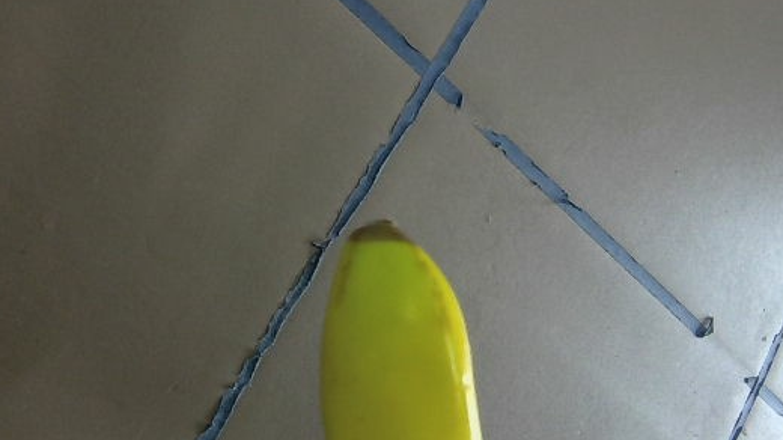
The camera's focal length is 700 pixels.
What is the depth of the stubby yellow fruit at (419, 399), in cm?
13.6
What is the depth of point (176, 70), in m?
0.31
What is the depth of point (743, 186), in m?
0.53
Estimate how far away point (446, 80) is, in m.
0.38
